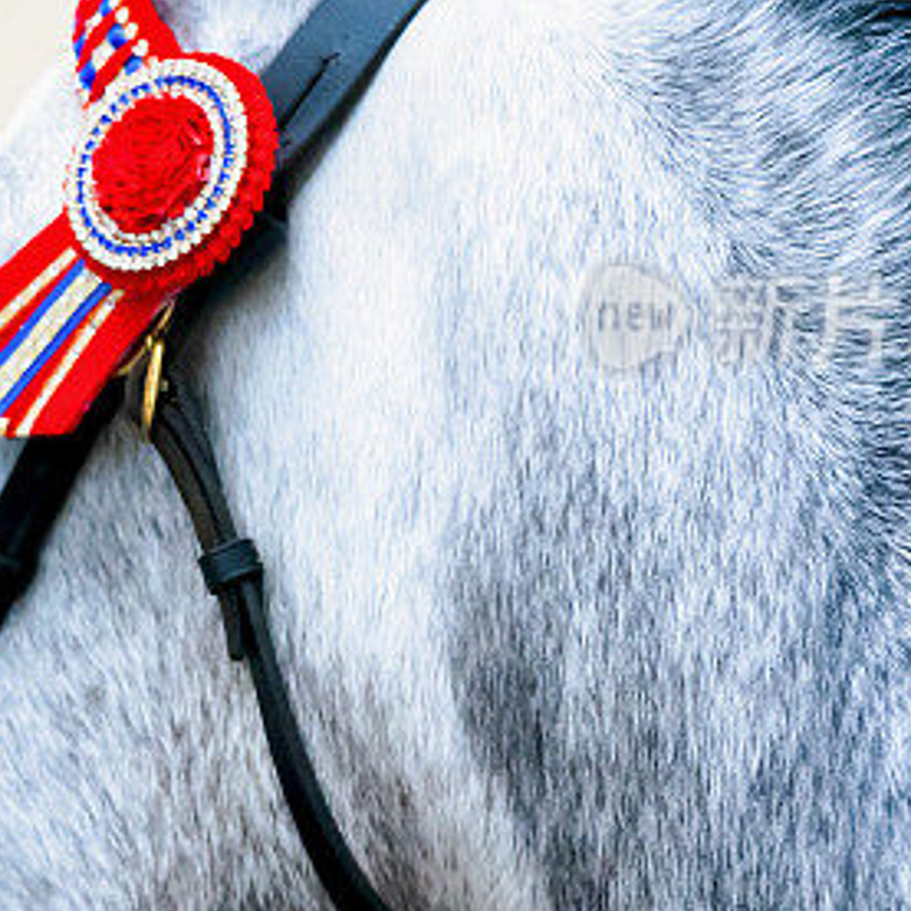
The distance from the camera to the red white and blue ribbon located at (x=116, y=212) comes out to 91.9 centimeters.
The distance between the lens and the red rosette located at (x=172, y=172) is 90.9 centimeters.
The scene depth at pixel (x=439, y=245) is 88.7 centimeters.
The scene depth at pixel (x=682, y=619) is 83.0 centimeters.
The camera sees pixel (x=287, y=212) at a depth of 92.5 centimeters.
The estimated distance from the red rosette located at (x=172, y=172) to pixel (x=485, y=869) is 22.3 centimeters.
